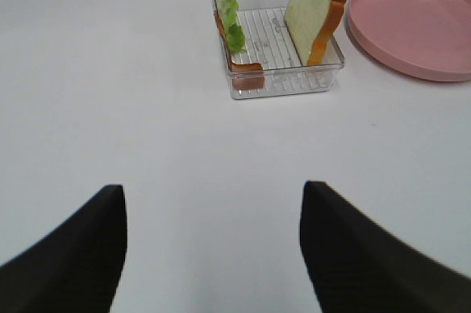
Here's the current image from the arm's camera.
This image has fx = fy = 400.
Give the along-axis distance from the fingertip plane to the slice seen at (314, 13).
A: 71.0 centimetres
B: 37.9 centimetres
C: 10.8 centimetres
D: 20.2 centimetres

B

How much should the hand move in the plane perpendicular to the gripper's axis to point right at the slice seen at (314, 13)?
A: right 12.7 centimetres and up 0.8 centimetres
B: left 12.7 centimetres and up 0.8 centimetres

A

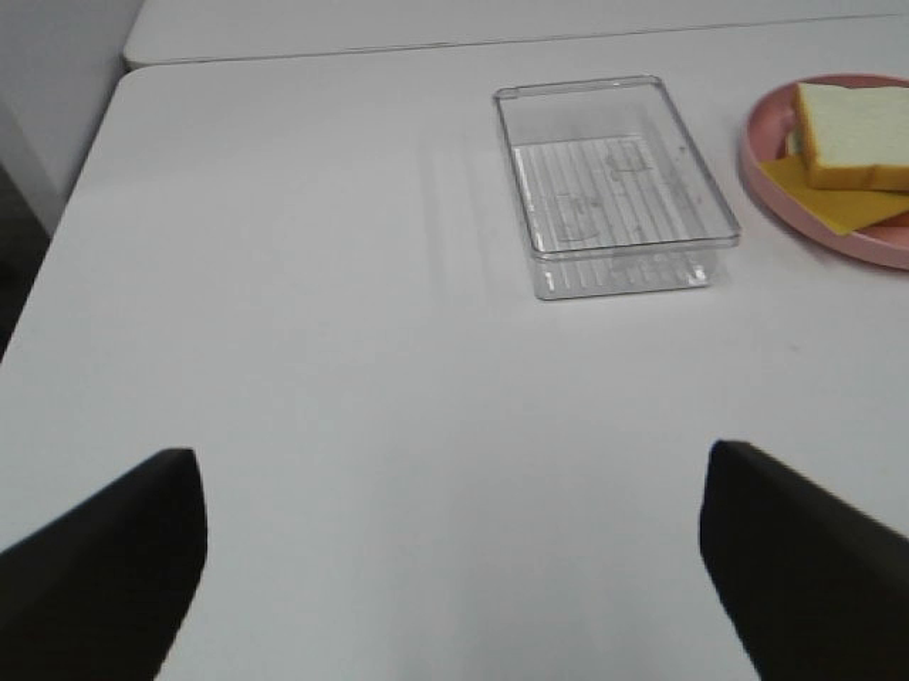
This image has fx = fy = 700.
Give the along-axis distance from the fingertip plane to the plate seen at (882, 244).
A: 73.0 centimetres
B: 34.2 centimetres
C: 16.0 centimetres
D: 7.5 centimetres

B

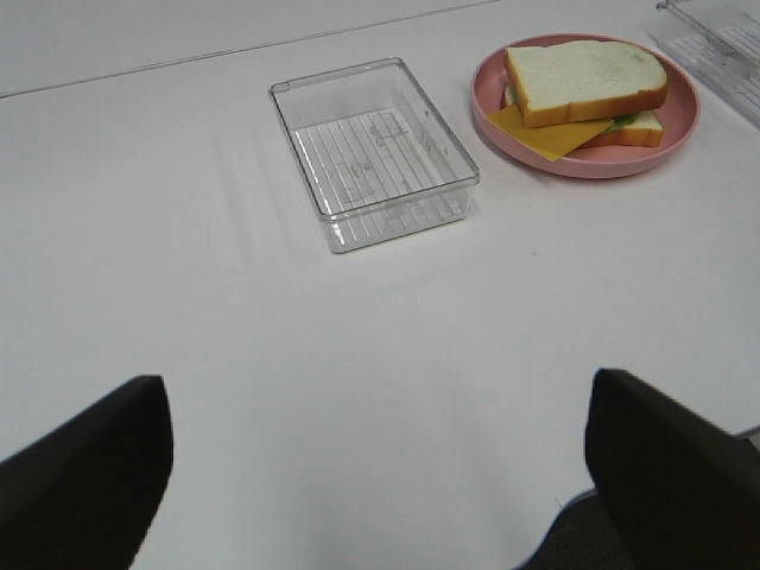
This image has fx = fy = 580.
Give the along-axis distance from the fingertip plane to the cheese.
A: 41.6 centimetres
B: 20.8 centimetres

A

